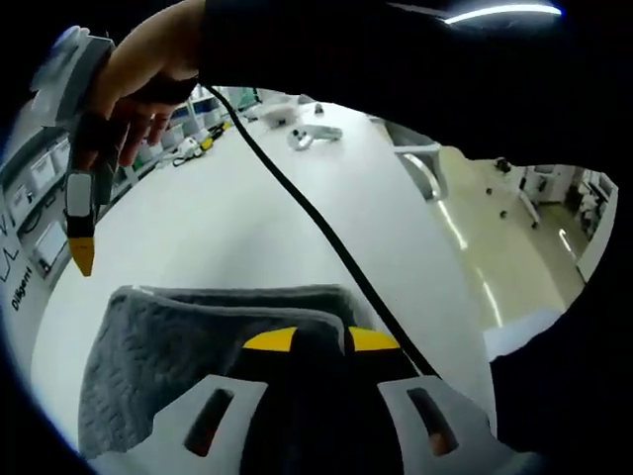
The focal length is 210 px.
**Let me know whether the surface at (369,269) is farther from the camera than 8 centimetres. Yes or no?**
yes

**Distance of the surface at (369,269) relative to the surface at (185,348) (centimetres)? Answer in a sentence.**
The segment joining the surface at (185,348) and the surface at (369,269) has a length of 17.2 centimetres.

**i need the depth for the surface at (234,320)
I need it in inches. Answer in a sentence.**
Relative to the camera, the surface at (234,320) sits at a depth of 5.5 inches.

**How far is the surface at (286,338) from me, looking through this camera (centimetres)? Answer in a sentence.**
Along the camera's viewing axis, the surface at (286,338) is 9.5 centimetres out.

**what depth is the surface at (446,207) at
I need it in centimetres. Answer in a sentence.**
The camera sees the surface at (446,207) at a depth of 154.5 centimetres.

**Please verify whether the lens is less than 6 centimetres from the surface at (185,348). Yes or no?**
no

